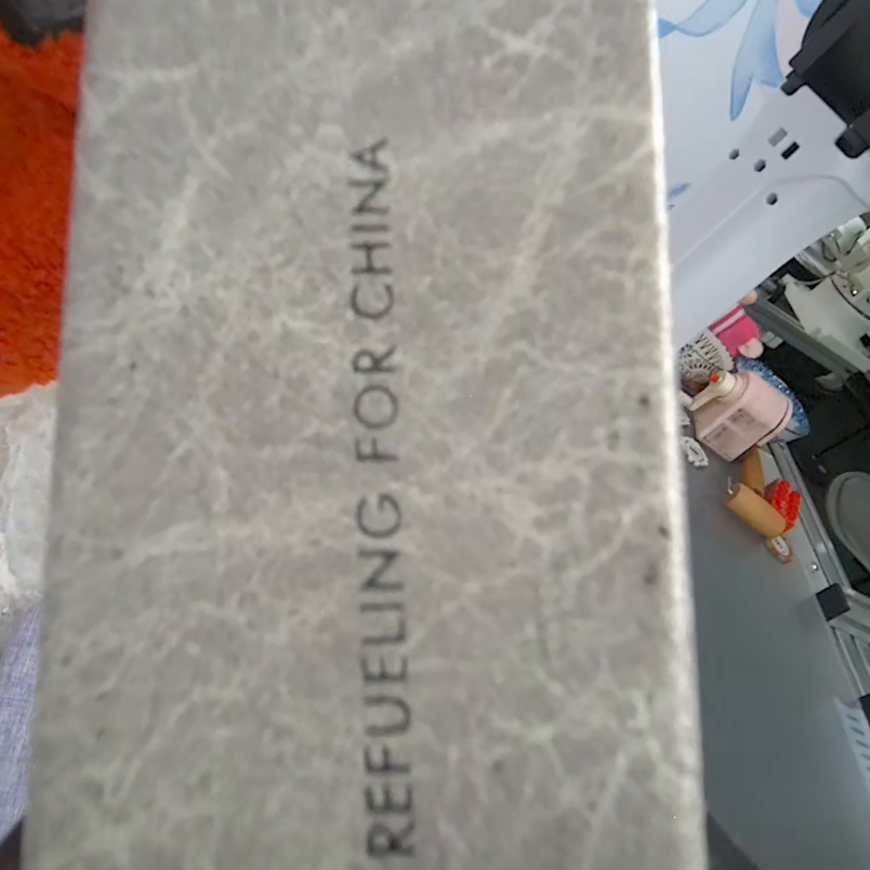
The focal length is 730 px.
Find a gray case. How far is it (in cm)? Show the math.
Pixel: (364, 793)
Edges: (61, 397), (671, 397)
Apparent size = 671 - 61 = 610 px
True size: about 6.1 cm
Distance from the camera = focal length * true size / apparent size = 730 * 6.1 / 610 = 7.3 cm
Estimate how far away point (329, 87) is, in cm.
8.0
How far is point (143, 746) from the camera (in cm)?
6.8
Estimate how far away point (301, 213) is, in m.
0.077
